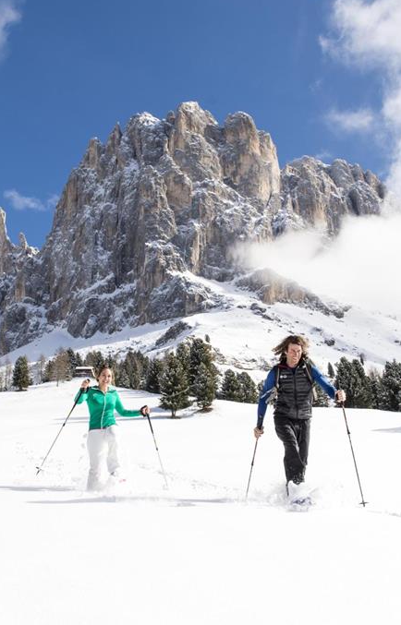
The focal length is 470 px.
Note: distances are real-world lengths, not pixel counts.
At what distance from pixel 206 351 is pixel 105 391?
34.9 meters

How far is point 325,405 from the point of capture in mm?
63555

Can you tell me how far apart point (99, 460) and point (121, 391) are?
5366 cm

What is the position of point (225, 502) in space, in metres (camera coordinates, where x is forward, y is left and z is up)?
(6.22, -0.34, -2.53)

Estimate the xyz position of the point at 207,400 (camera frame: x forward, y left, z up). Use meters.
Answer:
(38.59, -0.57, -7.26)

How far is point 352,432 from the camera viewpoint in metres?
21.4

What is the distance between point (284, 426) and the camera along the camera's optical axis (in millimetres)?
6821

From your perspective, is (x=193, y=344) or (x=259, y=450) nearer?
(x=259, y=450)

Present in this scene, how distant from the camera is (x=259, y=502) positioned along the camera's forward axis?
6.13 meters

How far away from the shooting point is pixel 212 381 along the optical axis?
39.0m

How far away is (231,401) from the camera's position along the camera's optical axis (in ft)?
163

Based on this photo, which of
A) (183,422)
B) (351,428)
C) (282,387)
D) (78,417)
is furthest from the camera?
(78,417)

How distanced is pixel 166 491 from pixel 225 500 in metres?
1.29

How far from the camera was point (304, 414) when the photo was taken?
6910 millimetres

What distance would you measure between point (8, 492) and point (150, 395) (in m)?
47.1

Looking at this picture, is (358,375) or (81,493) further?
(358,375)

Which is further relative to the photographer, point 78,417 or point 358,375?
point 358,375

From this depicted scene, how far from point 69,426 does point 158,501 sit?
84.9 ft

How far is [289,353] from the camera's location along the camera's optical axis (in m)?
7.04

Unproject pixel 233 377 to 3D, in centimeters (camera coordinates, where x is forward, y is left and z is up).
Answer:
(5240, -367, -727)

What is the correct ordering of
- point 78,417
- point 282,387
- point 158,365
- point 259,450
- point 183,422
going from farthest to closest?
point 158,365 → point 78,417 → point 183,422 → point 259,450 → point 282,387

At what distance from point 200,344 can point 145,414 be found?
3652 centimetres

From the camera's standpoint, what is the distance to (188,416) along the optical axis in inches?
1451
